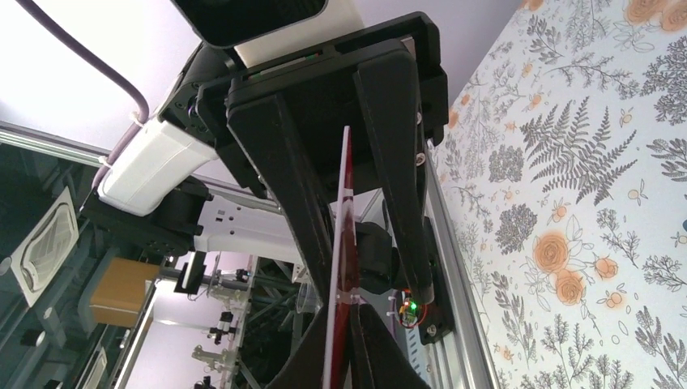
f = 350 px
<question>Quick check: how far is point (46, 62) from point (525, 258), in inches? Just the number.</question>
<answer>32.6</answer>
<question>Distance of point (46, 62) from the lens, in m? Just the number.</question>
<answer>0.616</answer>
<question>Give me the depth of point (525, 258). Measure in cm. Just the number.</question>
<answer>37.9</answer>
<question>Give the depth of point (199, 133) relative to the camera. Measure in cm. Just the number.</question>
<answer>26.6</answer>
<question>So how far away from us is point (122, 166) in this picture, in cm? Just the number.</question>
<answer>31.9</answer>
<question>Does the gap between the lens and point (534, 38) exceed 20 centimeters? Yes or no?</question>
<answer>yes</answer>
